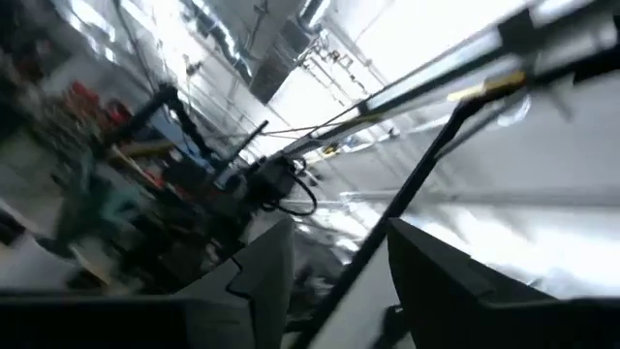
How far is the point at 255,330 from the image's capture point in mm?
60

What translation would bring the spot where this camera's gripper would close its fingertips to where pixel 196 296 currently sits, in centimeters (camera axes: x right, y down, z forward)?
(-3.2, 0.3, -5.1)

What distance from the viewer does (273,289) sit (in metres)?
0.073

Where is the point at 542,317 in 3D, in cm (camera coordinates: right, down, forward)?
(3.2, 1.9, 4.2)

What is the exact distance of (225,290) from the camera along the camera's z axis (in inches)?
2.37

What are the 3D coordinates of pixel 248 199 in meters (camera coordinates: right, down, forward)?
(-0.095, 0.031, 0.467)

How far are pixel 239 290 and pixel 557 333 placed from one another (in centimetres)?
5.0

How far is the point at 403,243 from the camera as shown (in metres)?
0.089

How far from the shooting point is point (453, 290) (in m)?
0.064

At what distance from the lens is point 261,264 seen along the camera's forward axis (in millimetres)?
71

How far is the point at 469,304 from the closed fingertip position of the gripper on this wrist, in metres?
0.055

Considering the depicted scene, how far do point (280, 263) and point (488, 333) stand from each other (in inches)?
1.83

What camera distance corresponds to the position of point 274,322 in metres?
0.076

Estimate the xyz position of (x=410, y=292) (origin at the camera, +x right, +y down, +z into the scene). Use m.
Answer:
(0.027, 0.031, 0.085)

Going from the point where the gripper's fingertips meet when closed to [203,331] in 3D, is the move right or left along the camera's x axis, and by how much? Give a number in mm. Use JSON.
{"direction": "left", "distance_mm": 24}

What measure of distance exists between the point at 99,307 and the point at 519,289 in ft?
0.226

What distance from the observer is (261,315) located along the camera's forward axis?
6.4cm

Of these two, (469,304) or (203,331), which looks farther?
(469,304)

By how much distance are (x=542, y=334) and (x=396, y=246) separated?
0.052 m

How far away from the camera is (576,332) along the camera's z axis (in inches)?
1.48

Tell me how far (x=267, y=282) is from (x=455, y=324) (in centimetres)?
4.0
